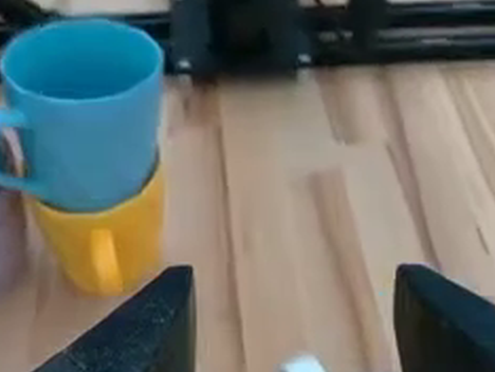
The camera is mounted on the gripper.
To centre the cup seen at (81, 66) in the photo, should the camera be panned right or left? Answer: left
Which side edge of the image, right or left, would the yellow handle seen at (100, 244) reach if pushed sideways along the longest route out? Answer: right
